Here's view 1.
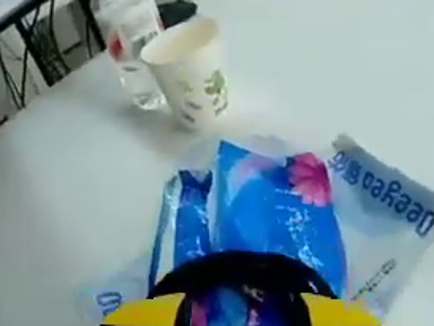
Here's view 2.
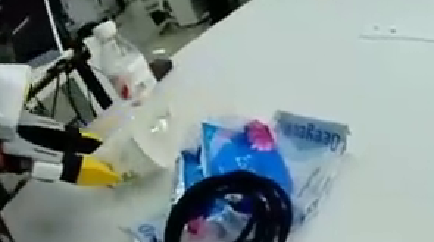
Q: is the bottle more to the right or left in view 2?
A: left
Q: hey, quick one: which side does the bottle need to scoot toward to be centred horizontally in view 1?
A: right
